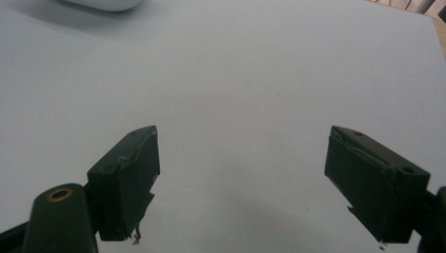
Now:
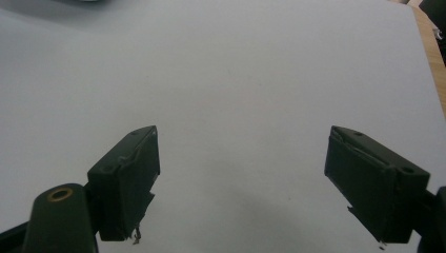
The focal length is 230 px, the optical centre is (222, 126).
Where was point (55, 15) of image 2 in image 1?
[82, 24]
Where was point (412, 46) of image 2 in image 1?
[433, 57]
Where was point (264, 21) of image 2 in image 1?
[281, 31]
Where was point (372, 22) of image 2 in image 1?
[390, 33]
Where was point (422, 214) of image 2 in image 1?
on the gripper
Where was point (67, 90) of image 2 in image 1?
[93, 95]
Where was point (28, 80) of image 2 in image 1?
[58, 86]
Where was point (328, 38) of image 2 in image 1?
[345, 48]
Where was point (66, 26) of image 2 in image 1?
[93, 35]
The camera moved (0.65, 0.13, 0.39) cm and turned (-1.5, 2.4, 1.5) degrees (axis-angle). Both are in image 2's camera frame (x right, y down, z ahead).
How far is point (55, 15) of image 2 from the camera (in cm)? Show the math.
In image 1: (82, 24)
Lens distortion: small
With the camera's turn undone = (82, 24) rotated by (1.5, -2.4, -1.5) degrees = (64, 18)
Disparity in x = 64 - 55 = 9 px, too small to triangulate
Depth: about 22.0 cm
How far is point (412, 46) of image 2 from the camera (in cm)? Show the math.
In image 1: (433, 57)
Lens distortion: small
With the camera's turn undone = (433, 57) rotated by (1.5, -2.4, -1.5) degrees = (416, 48)
Disparity in x = 416 - 412 = 4 px, too small to triangulate
Depth: about 25.8 cm
